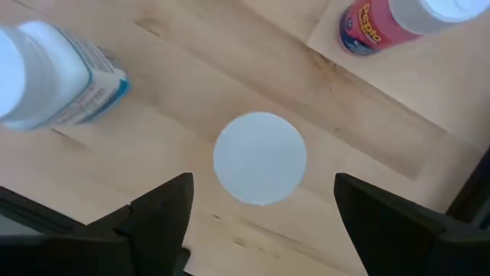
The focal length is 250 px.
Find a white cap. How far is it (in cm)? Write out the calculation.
Position in the image: (259, 148)
Edge pixels: (223, 129), (295, 186)
Size in the image = sqrt((295 - 223)**2 + (186 - 129)**2) = 92 px
True size ~ 4.1 cm
Distance = focal length * true size / size in the image = 250 * 4.1 / 92 = 11.1 cm
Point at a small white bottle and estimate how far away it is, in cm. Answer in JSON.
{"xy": [65, 83], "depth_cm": 11.1}
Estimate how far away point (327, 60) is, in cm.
17.6
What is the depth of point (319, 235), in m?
0.194
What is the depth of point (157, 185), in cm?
18.3
